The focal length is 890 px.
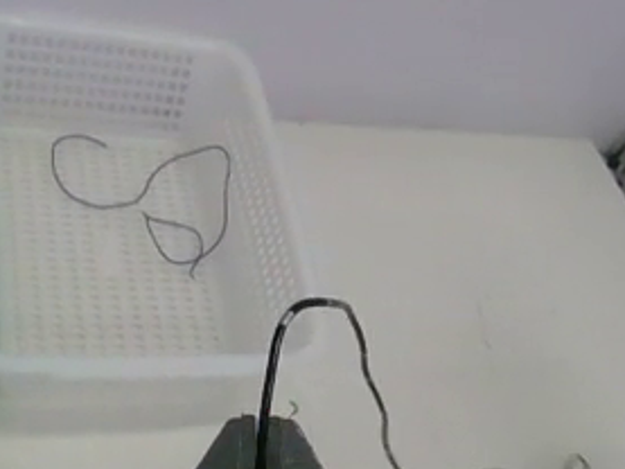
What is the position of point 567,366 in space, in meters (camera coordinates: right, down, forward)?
(0.244, 0.130, 0.870)

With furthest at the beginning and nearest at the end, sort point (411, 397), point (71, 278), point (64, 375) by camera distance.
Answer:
point (411, 397), point (71, 278), point (64, 375)

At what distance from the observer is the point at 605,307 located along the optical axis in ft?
3.12

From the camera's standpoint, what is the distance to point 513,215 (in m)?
1.00

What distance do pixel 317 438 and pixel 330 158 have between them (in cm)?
34.0

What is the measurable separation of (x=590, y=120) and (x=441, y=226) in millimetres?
304

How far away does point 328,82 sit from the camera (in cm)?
93.5

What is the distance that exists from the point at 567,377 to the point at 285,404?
11.92 inches

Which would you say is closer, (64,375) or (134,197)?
(64,375)

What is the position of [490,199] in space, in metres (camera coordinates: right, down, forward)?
(0.190, -0.036, 1.001)

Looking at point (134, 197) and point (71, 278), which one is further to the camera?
point (134, 197)

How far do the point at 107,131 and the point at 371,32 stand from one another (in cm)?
27.6

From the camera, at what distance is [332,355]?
77.5 cm

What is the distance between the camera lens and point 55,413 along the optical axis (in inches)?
25.28

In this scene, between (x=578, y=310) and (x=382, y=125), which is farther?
(x=382, y=125)

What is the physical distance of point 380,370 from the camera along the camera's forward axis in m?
0.78

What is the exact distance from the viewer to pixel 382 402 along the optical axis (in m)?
0.76

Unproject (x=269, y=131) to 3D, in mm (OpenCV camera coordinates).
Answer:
(-42, -86, 775)

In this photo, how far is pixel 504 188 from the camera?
1.02 metres

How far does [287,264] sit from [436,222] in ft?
0.94

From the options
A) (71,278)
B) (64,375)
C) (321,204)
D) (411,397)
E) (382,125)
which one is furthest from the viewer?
(382,125)

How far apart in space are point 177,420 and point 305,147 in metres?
0.37

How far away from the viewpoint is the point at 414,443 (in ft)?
2.44
